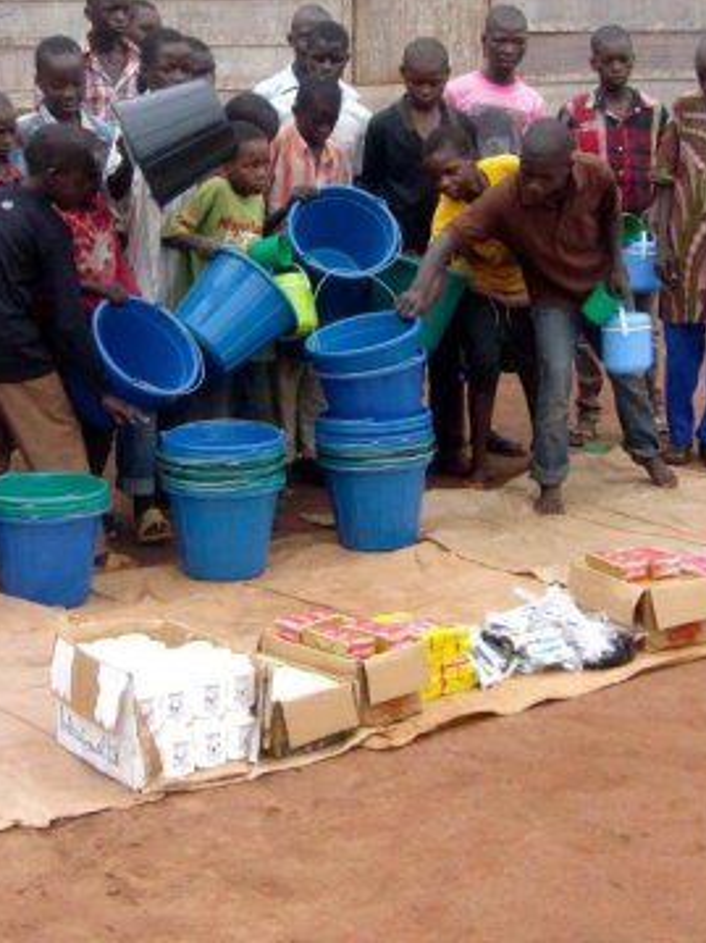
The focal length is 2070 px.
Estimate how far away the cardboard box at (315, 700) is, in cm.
507.0
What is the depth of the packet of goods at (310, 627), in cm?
551.6
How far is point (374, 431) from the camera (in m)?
6.945
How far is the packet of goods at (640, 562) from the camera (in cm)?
607.8
